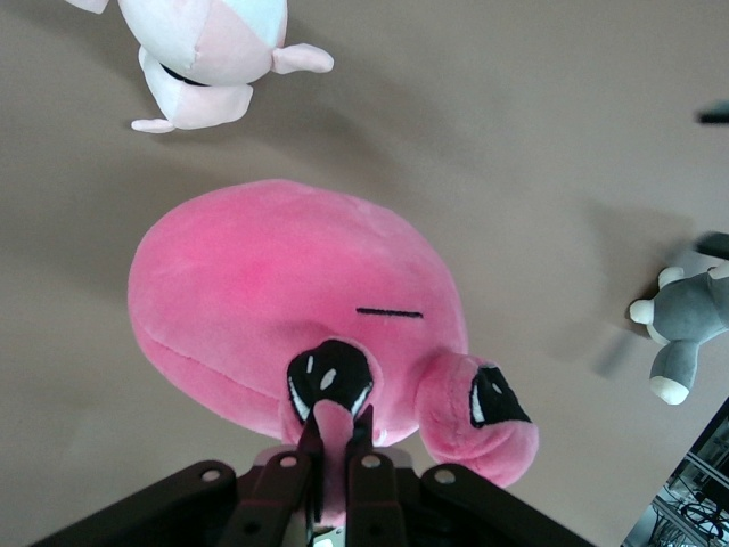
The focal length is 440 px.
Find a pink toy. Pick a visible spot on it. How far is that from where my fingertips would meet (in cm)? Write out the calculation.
Where the fingertips would meet: at (340, 445), depth ≈ 16.4 cm
Pink toy: at (287, 299), depth ≈ 19.0 cm
Forward = object depth - fingertip depth = 19.0 - 16.4 = 2.6 cm
Right of the fingertips ≈ -2.4 cm
Down from the fingertips ≈ -5.3 cm
Distance = √(forward² + right² + down²) = √(2.6² + (-2.4)² + (-5.3)²) = 6.4 cm
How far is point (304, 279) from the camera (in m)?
0.19
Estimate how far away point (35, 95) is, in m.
0.37
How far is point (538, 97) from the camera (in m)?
0.53
